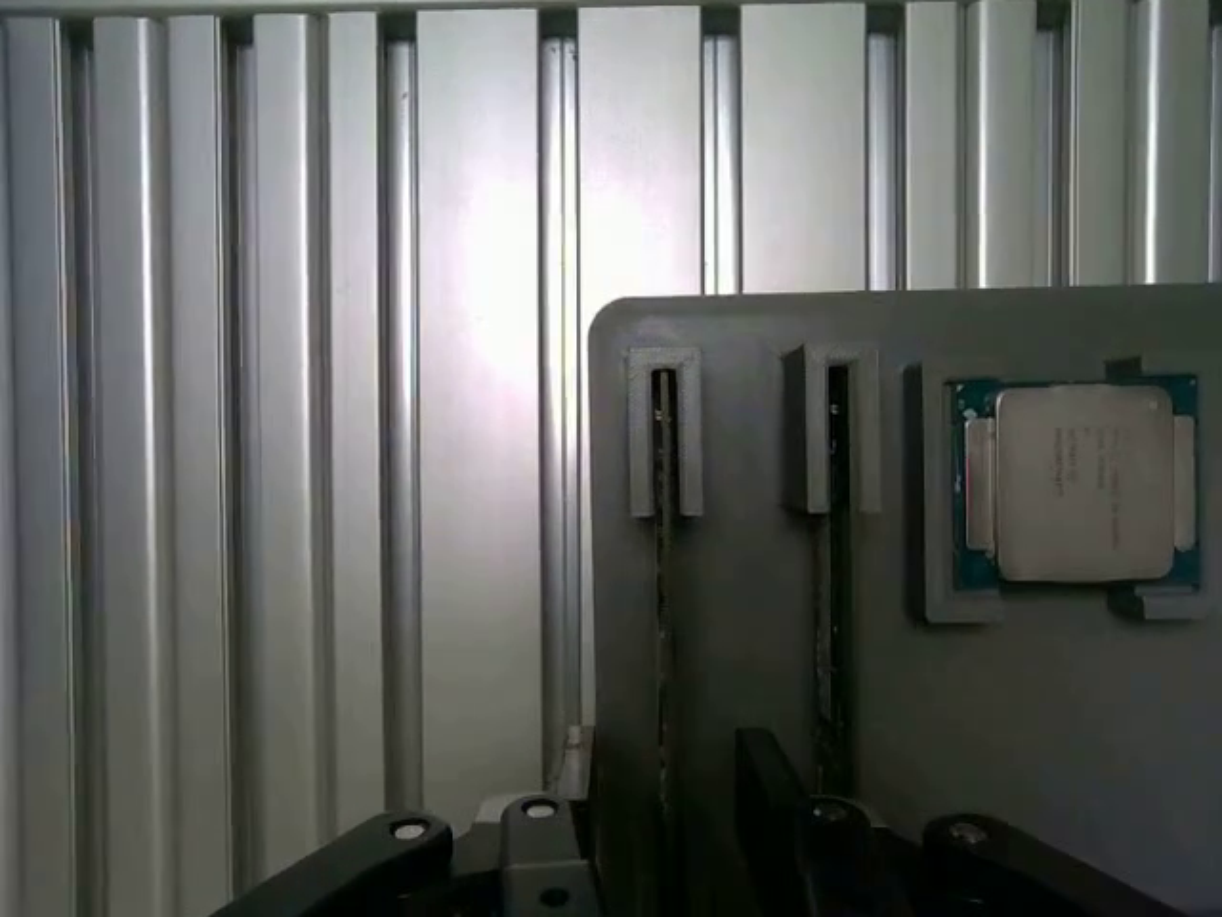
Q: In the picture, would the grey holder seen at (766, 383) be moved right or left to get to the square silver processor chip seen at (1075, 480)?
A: right
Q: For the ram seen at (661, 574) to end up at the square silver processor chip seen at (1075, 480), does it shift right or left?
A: right
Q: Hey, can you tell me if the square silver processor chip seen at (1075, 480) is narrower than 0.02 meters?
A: no
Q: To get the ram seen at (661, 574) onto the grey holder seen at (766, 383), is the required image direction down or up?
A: up
